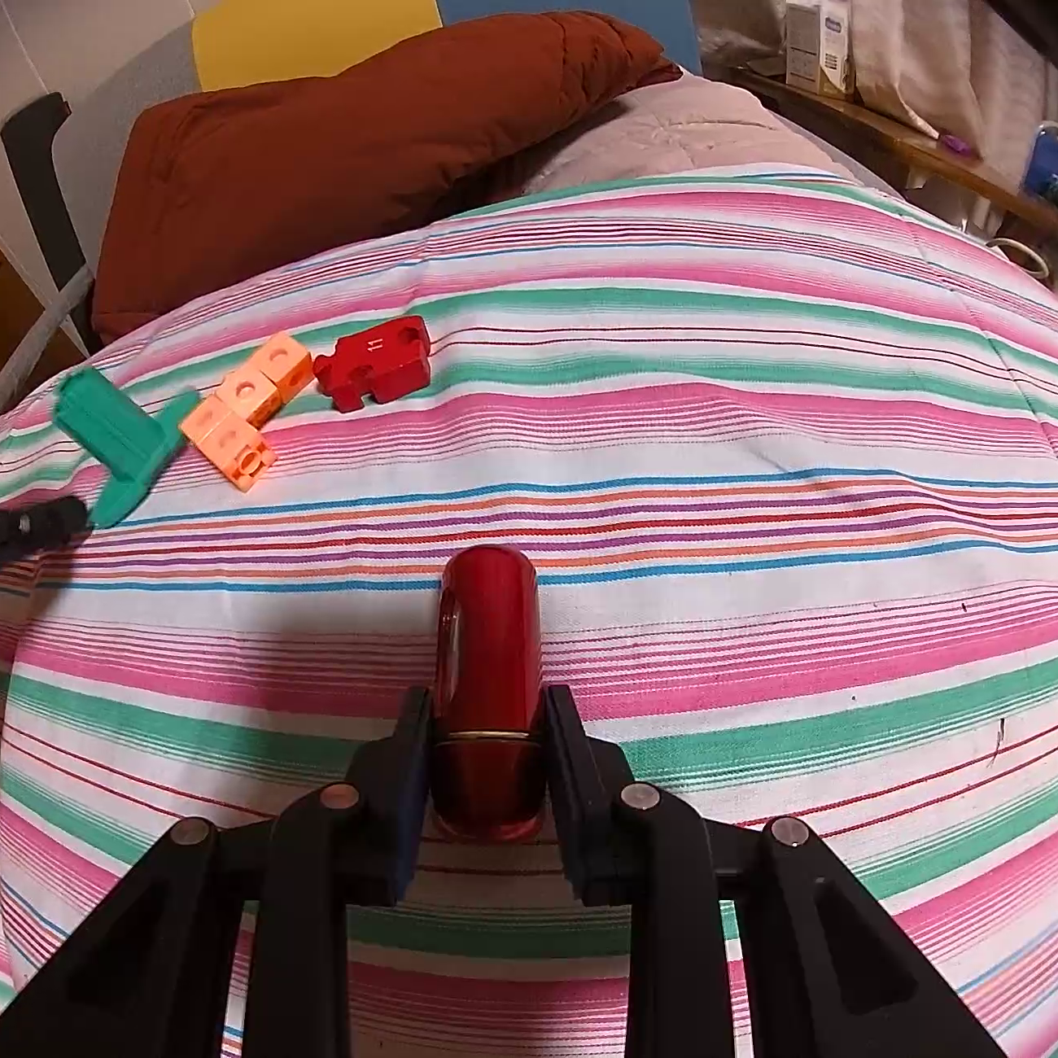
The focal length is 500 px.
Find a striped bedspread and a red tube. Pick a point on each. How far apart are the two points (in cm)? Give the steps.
Striped bedspread: pixel (794, 453), depth: about 14.3 cm
Red tube: pixel (487, 762), depth: about 10.0 cm
Difference across the image: about 13.1 cm
Depth difference = 14.3 - 10.0 = 4.3 cm
Total distance = sqrt(difference across the image^2 + depth difference^2) = sqrt(13.1^2 + 4.3^2) = 13.8 cm
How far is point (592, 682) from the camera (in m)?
0.125
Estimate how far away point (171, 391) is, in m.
0.218
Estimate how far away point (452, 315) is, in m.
0.195
